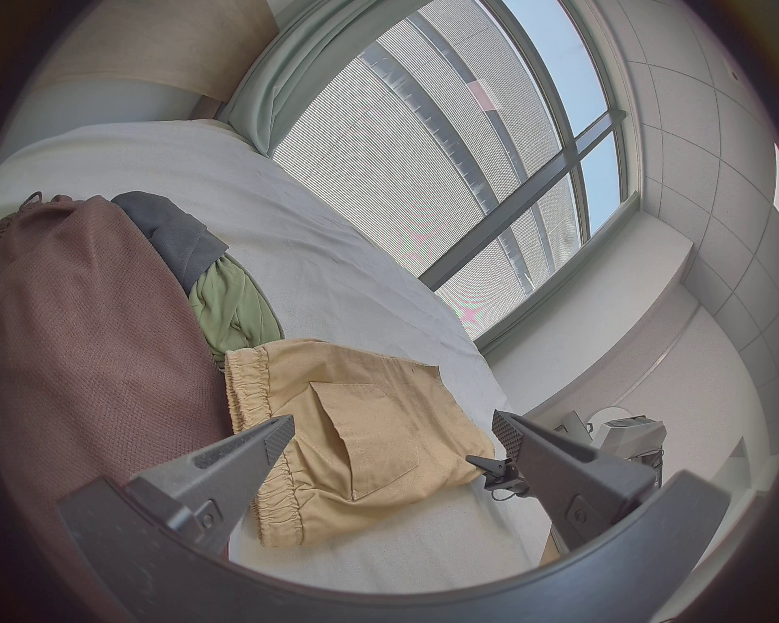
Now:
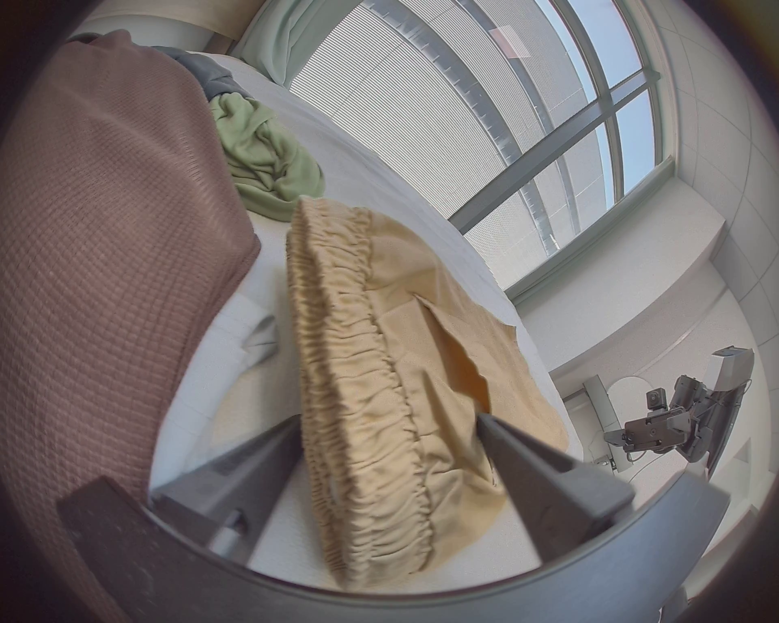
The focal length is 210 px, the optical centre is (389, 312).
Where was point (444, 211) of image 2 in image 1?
[426, 260]
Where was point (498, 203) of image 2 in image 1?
[476, 251]
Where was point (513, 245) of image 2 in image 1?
[491, 288]
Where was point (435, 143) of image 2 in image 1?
[415, 198]
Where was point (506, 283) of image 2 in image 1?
[486, 324]
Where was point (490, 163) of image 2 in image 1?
[469, 210]
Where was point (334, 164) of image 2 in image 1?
[304, 275]
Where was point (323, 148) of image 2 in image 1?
[296, 253]
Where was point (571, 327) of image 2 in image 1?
[551, 363]
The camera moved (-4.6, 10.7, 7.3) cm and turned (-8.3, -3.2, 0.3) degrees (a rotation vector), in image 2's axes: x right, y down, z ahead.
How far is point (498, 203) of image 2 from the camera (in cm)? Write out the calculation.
Same point in image 1: (476, 251)
Lens distortion: too large to triangulate
Estimated depth ≈ 123.6 cm
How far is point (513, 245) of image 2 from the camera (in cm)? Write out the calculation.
Same point in image 1: (491, 288)
Lens distortion: too large to triangulate
Estimated depth ≈ 155.5 cm
